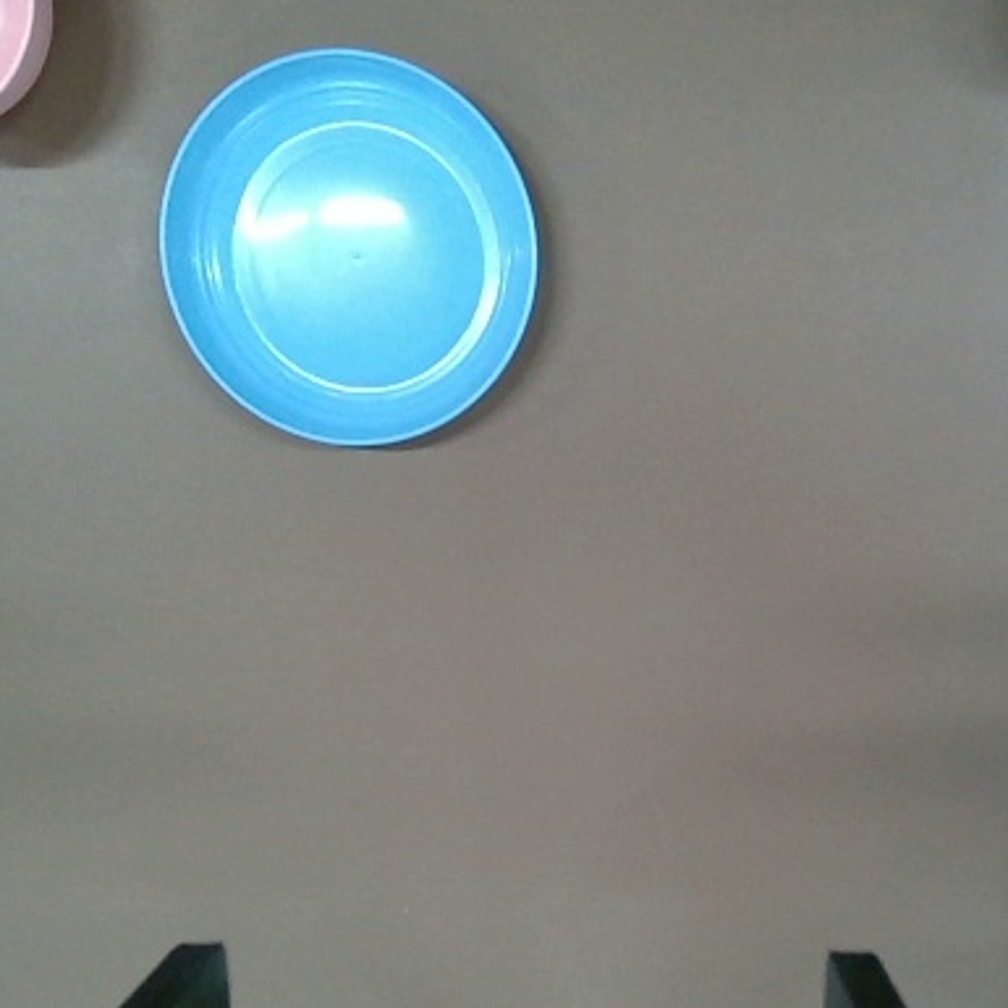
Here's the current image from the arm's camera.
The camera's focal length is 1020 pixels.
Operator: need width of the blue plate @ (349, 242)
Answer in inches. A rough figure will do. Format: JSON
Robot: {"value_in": 8}
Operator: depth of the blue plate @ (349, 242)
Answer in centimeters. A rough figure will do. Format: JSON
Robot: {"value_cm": 55}
